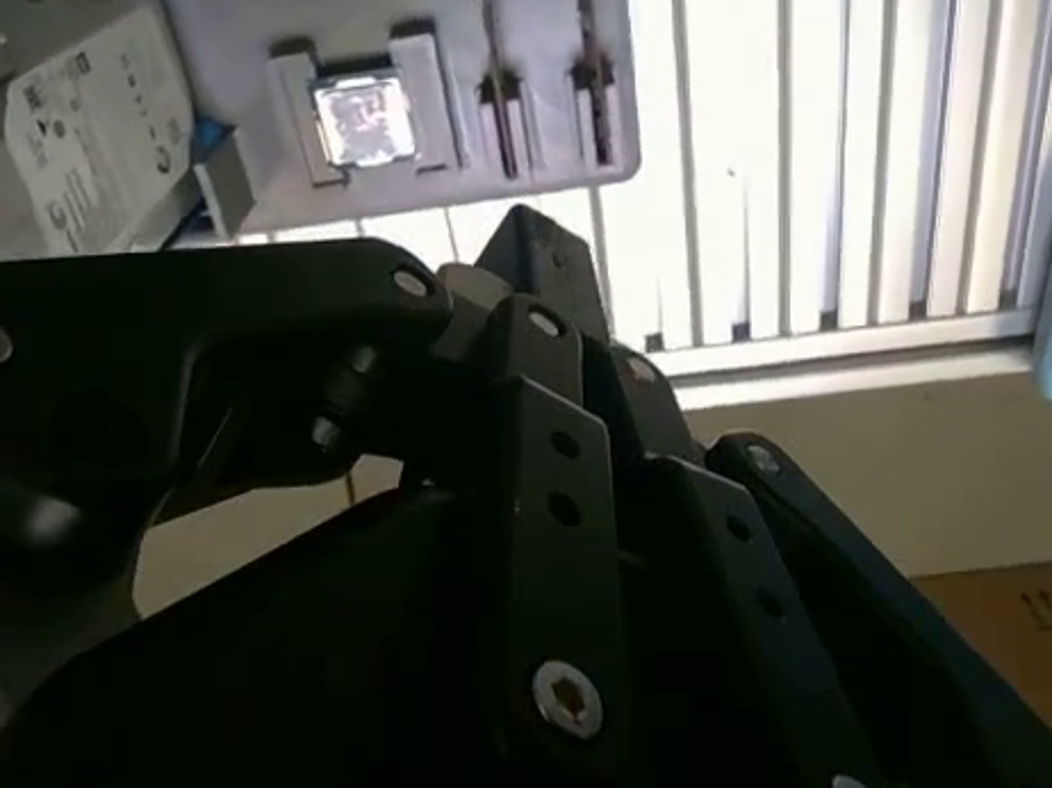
What does the processor chip near (363,112) measure across? Report lengths in centimetres. Tell me briefly.
roughly 3.5 cm
For this image, determine the depth of the processor chip near (363,112). Report lengths in centimetres. Tell me briefly.
I'd say 34.3 cm.
